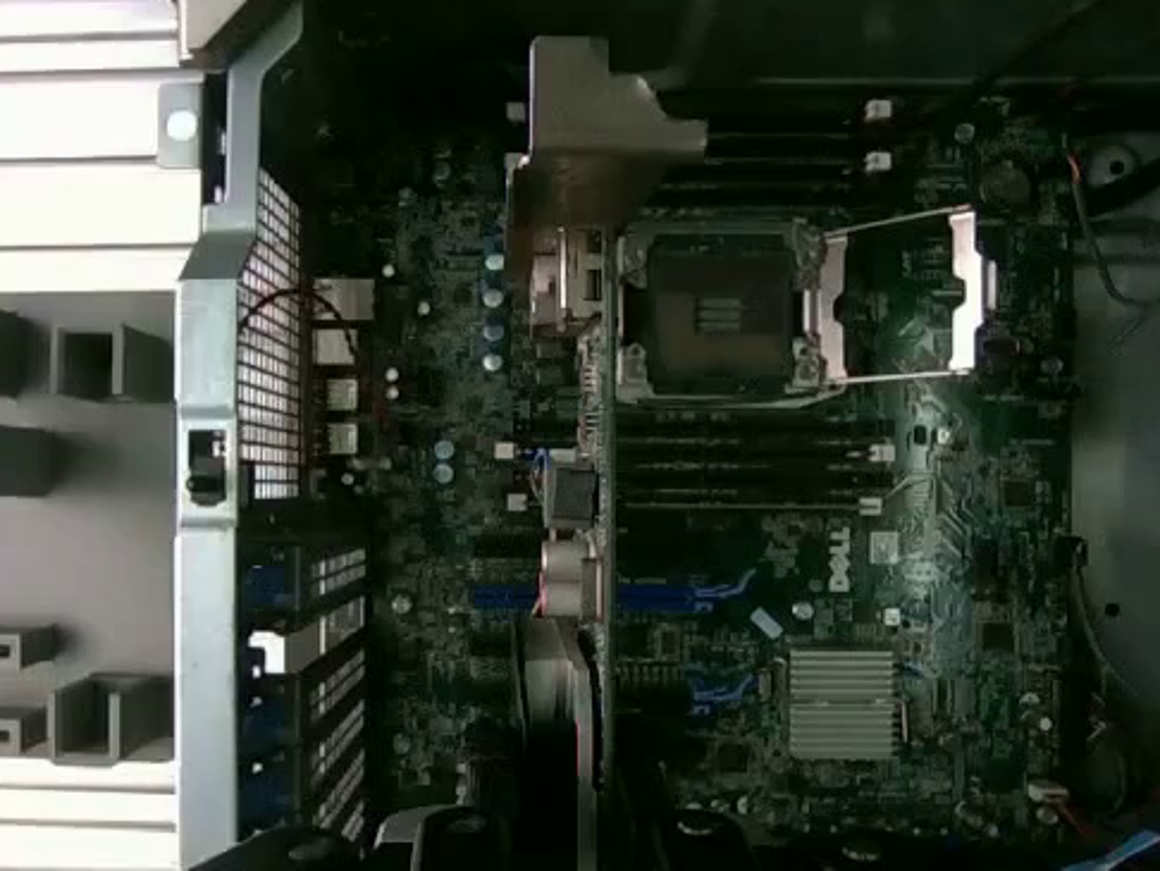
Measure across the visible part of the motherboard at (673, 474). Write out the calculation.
Real size ≈ 29.7 cm
Opposite edges: (323, 470), (1067, 479)
Size in the image = √((1067 − 323)² + (479 − 470)²) = 744 px
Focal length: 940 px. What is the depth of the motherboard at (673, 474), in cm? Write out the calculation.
Depth = focal length × real size ÷ size in the image = 940 × 29.7 ÷ 744 = 37.5 cm
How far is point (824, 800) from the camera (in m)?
0.38
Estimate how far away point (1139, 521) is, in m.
0.39
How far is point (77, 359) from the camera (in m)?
0.38
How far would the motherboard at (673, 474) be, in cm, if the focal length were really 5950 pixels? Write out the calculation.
Depth = focal length × real size ÷ size in the image = 5950 × 29.7 ÷ 744 = 237.5 cm
